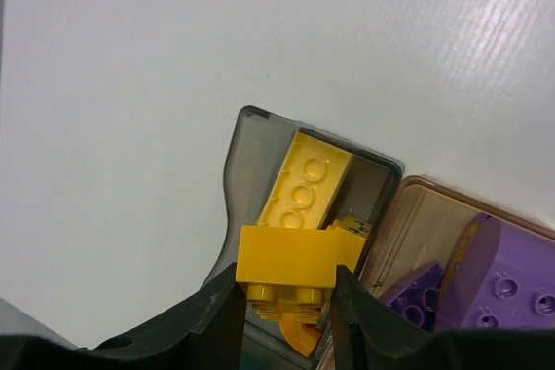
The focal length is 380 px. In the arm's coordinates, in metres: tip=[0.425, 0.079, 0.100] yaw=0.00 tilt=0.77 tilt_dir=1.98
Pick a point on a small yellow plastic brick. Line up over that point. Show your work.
Small yellow plastic brick: at (312, 173)
Where the gripper would land: (287, 273)
Gap right in the image ~ -0.012 m (measured in the arm's xy plane; from this camera angle, the point appears right of the landing spot)
Gap up in the image ~ 0.036 m
Image right, in the arm's axes = (cos(yaw), sin(yaw)) = (cos(0.00), sin(0.00)) = (1.000, 0.000)
Image up, in the arm's axes = (-sin(yaw), cos(yaw)) = (0.000, 1.000)
Move = gap right * image right + gap up * image up = -0.012 * (1.000, 0.000) + 0.036 * (0.000, 1.000) = (-0.012, 0.036) m
New position = tip + move = (0.425, 0.079) + (-0.012, 0.036) = (0.413, 0.115) m
Length of the move = sqrt((-0.012)**2 + 0.036**2) = 0.038 m
Already lined up (within 0.02 m)? 0.038 >= 0.02, so no
